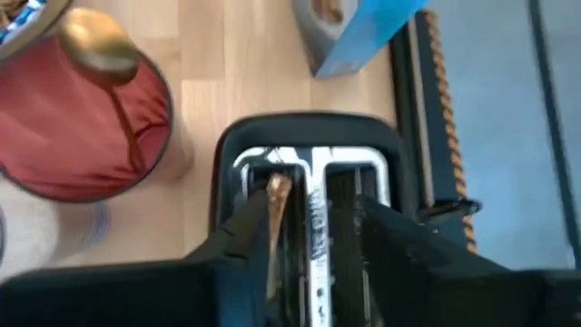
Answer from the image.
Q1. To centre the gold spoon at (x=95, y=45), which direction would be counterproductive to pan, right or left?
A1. Right

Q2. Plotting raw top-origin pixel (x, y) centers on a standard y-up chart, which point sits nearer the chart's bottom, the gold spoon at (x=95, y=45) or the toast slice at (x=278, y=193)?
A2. The gold spoon

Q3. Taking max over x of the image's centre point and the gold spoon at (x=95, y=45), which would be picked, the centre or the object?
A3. The centre

